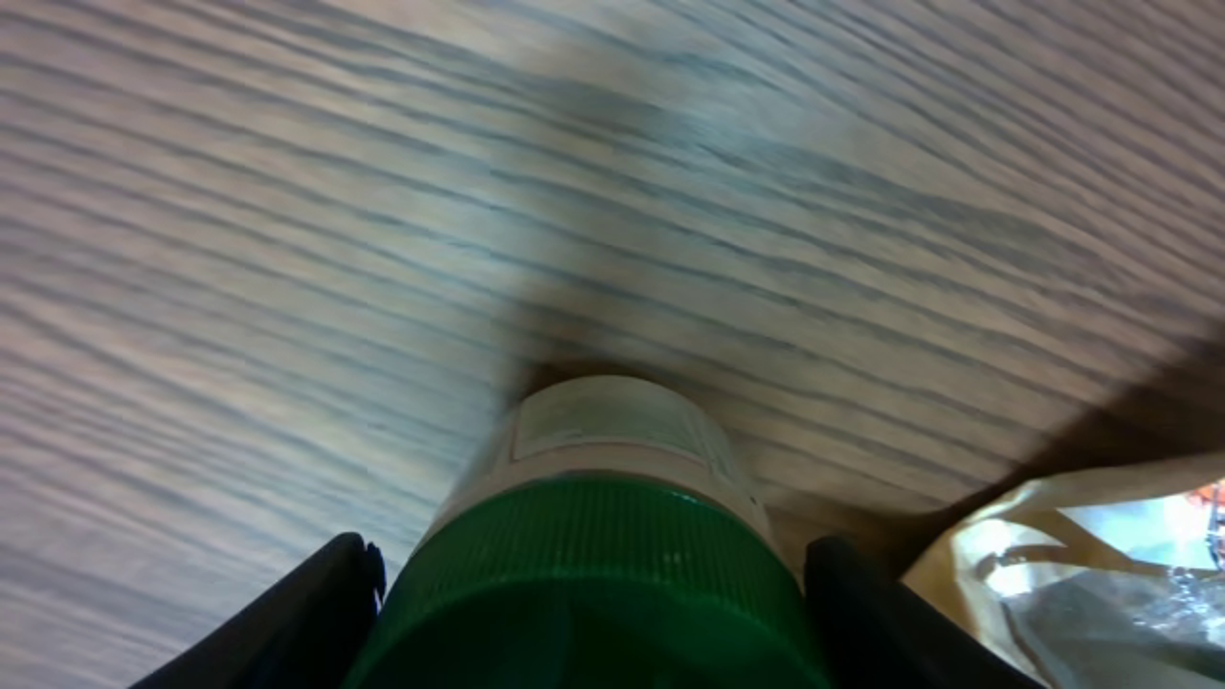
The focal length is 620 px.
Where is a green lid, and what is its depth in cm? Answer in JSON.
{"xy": [594, 582], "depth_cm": 6.8}
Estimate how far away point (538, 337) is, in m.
0.155
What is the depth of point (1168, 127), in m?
0.144
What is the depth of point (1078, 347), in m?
0.158
